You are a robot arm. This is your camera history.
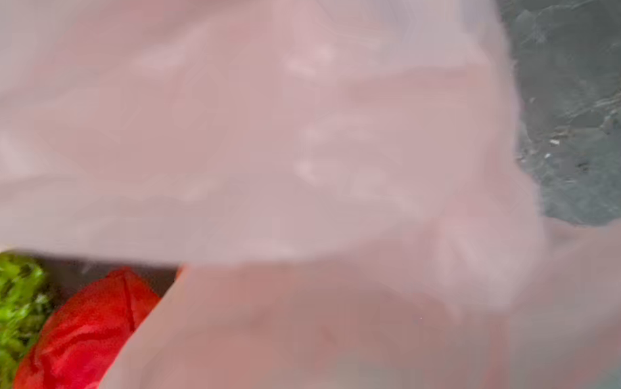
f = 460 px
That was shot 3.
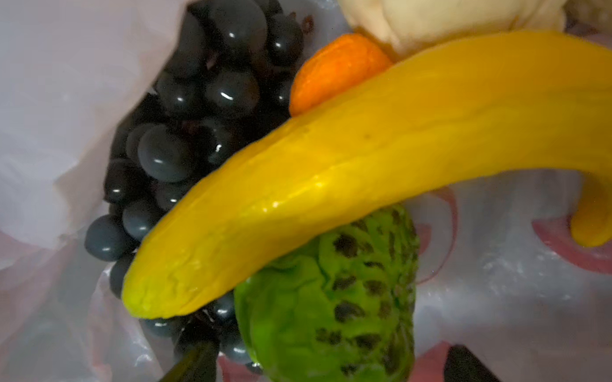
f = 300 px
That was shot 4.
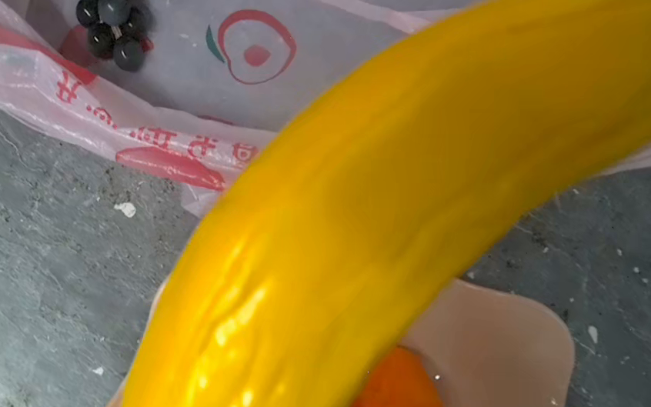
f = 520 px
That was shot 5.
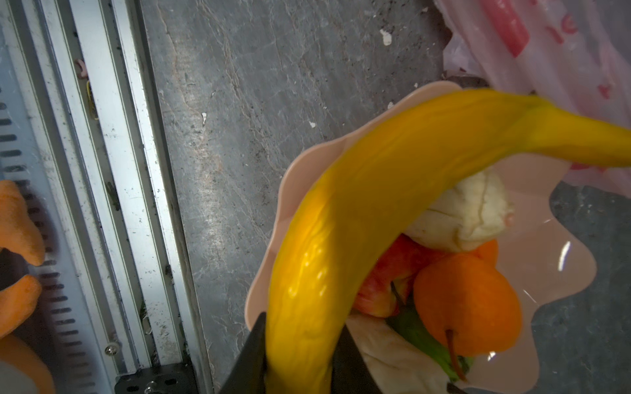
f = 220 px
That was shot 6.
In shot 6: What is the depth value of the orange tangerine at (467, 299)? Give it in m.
0.121 m
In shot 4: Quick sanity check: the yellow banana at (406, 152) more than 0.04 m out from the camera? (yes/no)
Yes
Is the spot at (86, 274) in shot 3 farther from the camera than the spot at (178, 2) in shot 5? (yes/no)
No
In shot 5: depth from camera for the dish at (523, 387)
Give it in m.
0.289 m
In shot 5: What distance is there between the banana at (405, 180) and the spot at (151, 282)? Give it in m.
0.260 m
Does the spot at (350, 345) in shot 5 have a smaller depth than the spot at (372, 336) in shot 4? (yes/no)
Yes
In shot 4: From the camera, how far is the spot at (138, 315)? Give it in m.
0.101 m
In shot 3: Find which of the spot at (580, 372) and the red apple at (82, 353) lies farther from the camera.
The spot at (580, 372)
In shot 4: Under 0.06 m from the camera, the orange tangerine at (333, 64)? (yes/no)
No
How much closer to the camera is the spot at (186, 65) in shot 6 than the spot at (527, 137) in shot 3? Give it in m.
0.062 m
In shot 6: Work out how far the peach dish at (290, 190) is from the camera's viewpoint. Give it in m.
0.137 m
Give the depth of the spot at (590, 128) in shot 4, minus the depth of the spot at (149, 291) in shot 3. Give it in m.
-0.120 m
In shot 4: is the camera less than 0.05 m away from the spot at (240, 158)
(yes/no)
No
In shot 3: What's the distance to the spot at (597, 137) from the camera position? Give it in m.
0.240 m
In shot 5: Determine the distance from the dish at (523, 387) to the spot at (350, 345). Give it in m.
0.254 m
